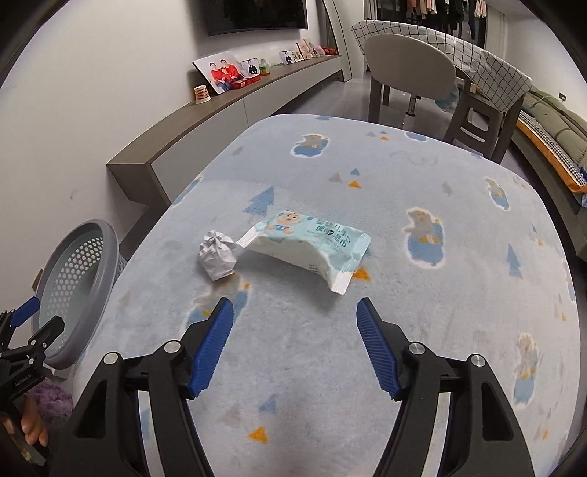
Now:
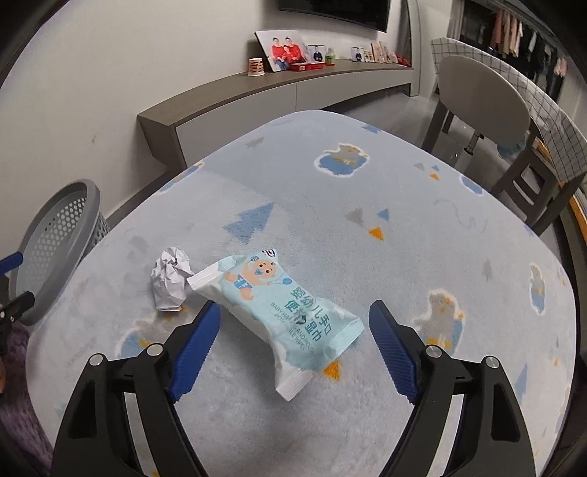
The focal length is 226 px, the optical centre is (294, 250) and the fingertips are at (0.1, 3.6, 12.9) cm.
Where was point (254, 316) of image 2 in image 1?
[299, 240]
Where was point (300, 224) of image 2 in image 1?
[298, 193]
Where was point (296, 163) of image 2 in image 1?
[277, 157]
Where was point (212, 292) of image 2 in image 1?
[260, 242]
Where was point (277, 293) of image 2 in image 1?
[307, 225]
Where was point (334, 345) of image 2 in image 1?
[356, 251]
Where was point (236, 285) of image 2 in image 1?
[277, 229]
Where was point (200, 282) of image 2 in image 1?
[247, 240]
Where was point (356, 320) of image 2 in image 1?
[364, 234]
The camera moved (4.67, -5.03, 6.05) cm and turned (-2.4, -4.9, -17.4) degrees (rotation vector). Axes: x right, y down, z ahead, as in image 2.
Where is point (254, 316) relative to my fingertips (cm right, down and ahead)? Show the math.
In image 1: (299, 240)
Lens distortion: small
Without the rotation = (299, 240) rotated by (2.4, 4.9, 17.4) degrees = (322, 235)
Disparity in y = 235 - 316 = -81 px
Pixels from centre = 235 - 250 = -15 px
Depth = (focal length × move down - pixels from centre × move ahead) / disparity = (226 × (-5.03) - (-15) × 6.05) / (-81) = (-1136.78 - (-90.75)) / (-81) = -1046.03 / (-81) = 12.9 cm
Right of the camera = (x - centre x) × depth / focal length = (254 - 294) × 12.9 / 226 = -2.3 cm
Down from the camera = (y - centre y) × depth / focal length = (316 - 250) × 12.9 / 226 = 3.8 cm
From the fingertips = (right, down, depth) - fingertips = (-2.3, 3.8, 12.9) - (0.1, 3.6, 12.9) = (-2.4, 0.2, 0.0) cm
Would the fingertips close on that exact spot? maybe
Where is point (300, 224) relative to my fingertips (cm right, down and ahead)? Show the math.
In image 1: (298, 193)
Lens distortion: small
Without the rotation = (298, 193) rotated by (2.4, 4.9, 17.4) degrees = (336, 189)
Disparity in x = 336 - 300 = 36 px
Pixels from centre = 336 - 294 = 42 px
Depth = (focal length × move right - pixels from centre × move ahead) / disparity = (226 × 4.67 - 42 × 6.05) / 36 = (1055.42 - 254.1) / 36 = 801.32 / 36 = 22.3 cm
Right of the camera = (x - centre x) × depth / focal length = (300 - 294) × 22.3 / 226 = 0.6 cm
Down from the camera = (y - centre y) × depth / focal length = (224 - 250) × 22.3 / 226 = -2.6 cm
From the fingertips = (right, down, depth) - fingertips = (0.6, -2.6, 22.3) - (0.1, 3.6, 12.9) = (0.5, -6.2, 9.4) cm
Would the fingertips close on that exact spot? no
